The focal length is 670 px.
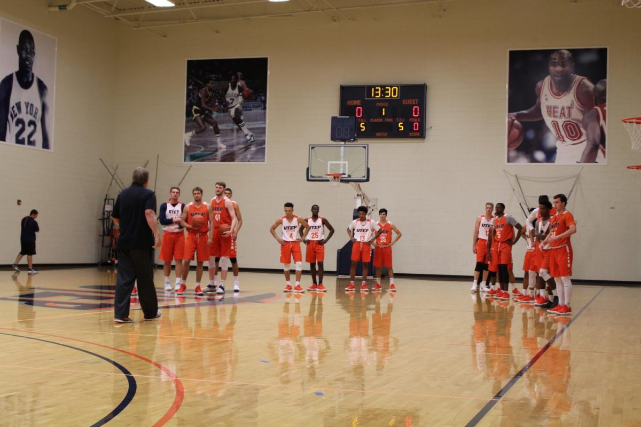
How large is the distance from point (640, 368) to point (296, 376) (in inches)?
120

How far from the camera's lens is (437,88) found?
2064 cm

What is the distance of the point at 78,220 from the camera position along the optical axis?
22.0m

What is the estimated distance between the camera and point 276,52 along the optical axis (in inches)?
867

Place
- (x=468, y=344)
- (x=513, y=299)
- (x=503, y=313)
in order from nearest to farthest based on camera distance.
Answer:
(x=468, y=344) → (x=503, y=313) → (x=513, y=299)

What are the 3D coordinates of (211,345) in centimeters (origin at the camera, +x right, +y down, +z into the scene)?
(-106, 128, 653)

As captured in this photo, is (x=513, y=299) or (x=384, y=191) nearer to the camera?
(x=513, y=299)

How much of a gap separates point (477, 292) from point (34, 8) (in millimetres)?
15034

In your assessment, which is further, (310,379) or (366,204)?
(366,204)

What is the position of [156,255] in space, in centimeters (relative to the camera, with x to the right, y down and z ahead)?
(-579, 148, 2373)

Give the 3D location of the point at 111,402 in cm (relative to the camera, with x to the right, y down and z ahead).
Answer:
(-129, 117, 417)

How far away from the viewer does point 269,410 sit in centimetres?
409

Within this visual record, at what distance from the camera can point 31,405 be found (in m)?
4.04

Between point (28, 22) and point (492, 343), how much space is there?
17618 mm

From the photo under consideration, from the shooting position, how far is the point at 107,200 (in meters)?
22.9

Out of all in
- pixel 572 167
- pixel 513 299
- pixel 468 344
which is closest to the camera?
pixel 468 344

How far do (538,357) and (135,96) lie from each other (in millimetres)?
19708

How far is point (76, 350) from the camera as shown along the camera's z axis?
600 cm

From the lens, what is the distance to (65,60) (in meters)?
21.1

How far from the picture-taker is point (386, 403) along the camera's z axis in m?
4.32

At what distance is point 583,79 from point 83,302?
15.6 metres

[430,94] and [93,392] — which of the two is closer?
[93,392]

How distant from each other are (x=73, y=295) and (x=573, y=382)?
8848 millimetres
